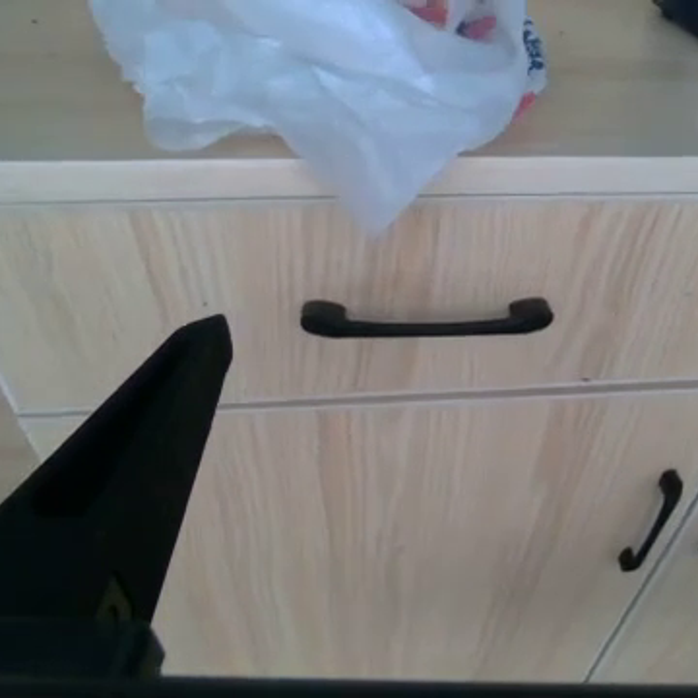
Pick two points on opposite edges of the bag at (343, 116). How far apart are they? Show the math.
Actual span ≈ 12.9 cm
Edge pixels: (144, 116), (512, 116)
Apparent span = 512 − 144 = 368 px
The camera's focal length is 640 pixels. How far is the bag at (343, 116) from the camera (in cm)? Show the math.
Distance = focal length × actual span ÷ apparent span = 640 × 12.9 ÷ 368 = 22.4 cm
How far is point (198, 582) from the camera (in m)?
0.474
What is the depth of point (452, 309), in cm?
31.2
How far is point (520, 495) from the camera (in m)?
0.437
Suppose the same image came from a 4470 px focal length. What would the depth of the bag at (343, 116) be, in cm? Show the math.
Distance = focal length × actual span ÷ apparent span = 4470 × 12.9 ÷ 368 = 156.7 cm
